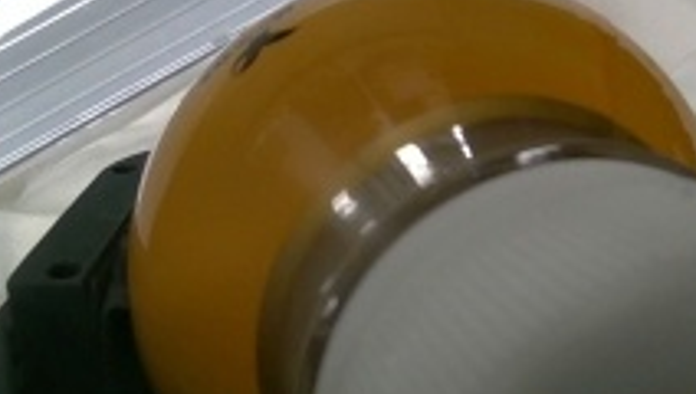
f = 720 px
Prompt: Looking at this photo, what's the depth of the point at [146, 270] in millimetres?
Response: 84 millimeters

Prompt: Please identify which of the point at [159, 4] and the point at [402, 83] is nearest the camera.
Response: the point at [402, 83]

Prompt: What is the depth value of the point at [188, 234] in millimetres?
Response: 81 millimeters

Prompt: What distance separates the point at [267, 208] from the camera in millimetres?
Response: 78 millimeters

